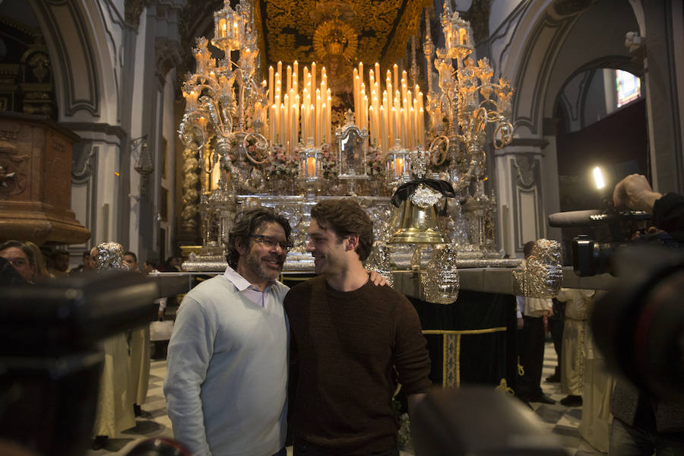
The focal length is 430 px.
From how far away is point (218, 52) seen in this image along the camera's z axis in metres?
13.6

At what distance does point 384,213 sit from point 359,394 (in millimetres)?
2942

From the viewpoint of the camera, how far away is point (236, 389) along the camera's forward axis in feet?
5.81

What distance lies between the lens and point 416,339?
74.9 inches

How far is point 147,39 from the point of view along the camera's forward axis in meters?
9.30

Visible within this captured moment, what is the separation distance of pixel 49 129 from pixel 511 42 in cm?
838

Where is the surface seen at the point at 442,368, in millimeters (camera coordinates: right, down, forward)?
(845, 1183, 3619)

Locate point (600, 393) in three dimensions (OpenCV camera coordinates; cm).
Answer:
(219, 140, 366)

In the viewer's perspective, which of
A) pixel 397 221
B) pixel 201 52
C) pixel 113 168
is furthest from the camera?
pixel 113 168

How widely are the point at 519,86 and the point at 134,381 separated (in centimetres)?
898

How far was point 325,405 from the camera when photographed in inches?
69.1

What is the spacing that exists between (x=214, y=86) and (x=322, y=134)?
1.25 meters

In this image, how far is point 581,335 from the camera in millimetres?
4582

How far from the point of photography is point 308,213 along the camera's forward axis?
174 inches

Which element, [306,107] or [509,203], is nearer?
[306,107]

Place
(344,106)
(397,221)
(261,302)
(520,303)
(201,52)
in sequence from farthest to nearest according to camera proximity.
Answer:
(344,106)
(520,303)
(201,52)
(397,221)
(261,302)

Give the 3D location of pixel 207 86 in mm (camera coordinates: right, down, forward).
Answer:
(-1339, -1414, 4305)

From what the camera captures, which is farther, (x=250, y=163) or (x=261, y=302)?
(x=250, y=163)

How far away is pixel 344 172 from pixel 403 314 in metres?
2.88

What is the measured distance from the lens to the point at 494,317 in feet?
12.3

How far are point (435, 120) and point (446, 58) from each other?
646mm

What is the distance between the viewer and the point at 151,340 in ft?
21.1
